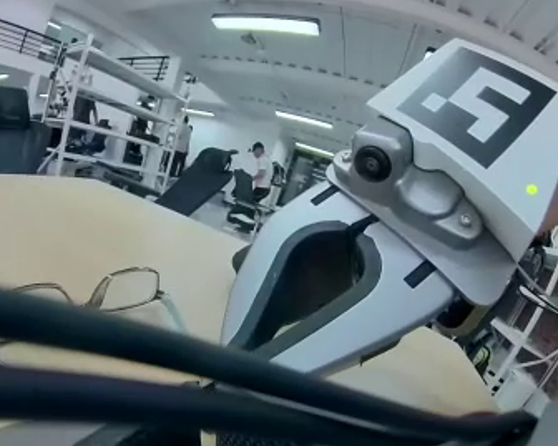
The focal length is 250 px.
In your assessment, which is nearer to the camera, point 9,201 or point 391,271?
point 391,271

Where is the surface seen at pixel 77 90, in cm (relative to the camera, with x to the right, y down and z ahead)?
(-200.6, -153.3, 199.3)

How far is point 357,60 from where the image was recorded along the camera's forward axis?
3.181m

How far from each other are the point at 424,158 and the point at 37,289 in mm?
272

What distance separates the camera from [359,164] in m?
0.140

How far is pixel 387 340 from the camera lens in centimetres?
11.4

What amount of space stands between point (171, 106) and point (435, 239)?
4.698 meters

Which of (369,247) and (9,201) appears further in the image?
(9,201)

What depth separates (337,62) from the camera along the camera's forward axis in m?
3.380

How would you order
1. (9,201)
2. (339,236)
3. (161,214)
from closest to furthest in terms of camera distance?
(339,236)
(9,201)
(161,214)

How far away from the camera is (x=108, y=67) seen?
2.465 m

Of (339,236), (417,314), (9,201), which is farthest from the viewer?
(9,201)

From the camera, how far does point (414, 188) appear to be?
13.5cm

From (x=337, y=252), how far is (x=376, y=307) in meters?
0.041

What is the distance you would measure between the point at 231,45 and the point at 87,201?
13.530 feet

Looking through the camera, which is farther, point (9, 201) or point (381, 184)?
point (9, 201)

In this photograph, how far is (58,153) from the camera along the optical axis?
200.9cm

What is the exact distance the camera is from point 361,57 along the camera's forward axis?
10.085 ft

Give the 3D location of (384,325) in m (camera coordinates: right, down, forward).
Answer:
(0.052, 0.047, 0.116)

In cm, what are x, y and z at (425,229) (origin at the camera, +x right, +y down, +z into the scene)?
(7.7, 0.2, 13.2)

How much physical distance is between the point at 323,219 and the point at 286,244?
25 millimetres

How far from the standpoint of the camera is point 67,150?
2233 millimetres

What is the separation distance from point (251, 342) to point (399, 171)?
11.9 centimetres
